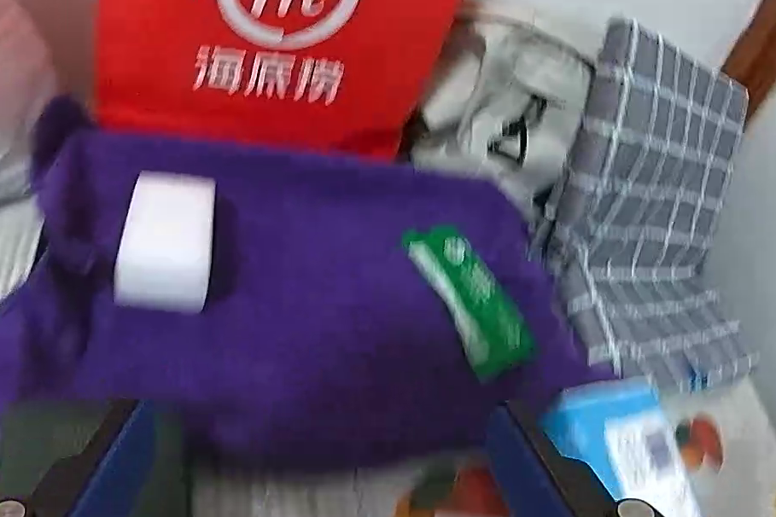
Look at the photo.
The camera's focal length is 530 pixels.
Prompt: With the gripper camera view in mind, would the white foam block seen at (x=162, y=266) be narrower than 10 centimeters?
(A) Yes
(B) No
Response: A

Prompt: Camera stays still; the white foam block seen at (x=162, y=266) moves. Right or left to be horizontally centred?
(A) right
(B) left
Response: A

